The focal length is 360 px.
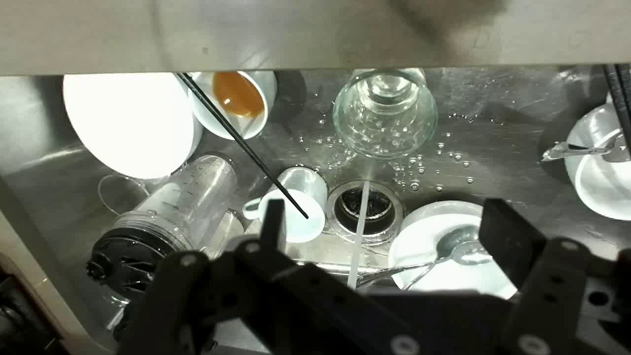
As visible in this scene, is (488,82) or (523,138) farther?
(523,138)

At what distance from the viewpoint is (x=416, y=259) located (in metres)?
0.48

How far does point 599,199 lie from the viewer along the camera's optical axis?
0.36m

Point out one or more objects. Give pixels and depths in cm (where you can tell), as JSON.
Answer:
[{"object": "sink", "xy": [503, 169], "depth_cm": 44.4}, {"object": "water stream", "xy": [360, 234]}, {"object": "drain", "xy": [379, 209], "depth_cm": 53.5}]

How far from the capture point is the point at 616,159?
1.240 ft

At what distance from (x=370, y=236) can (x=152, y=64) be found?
0.40 meters

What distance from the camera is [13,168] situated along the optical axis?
15.56 inches

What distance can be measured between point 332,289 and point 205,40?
0.643 ft

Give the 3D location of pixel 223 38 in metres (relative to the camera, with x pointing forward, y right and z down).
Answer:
(0.226, -0.059, -0.088)

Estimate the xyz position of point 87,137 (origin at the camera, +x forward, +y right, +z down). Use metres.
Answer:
(0.442, -0.281, -0.050)

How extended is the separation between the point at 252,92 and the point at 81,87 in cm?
19.6

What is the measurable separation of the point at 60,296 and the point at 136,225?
22.7 cm

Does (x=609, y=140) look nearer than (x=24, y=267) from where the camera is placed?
Yes

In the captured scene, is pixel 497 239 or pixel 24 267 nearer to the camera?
pixel 497 239

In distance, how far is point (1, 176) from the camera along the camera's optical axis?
15.00 inches

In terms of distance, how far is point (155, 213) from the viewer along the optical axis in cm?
37.6

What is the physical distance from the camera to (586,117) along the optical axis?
0.36 m

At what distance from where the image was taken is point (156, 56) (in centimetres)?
24.3
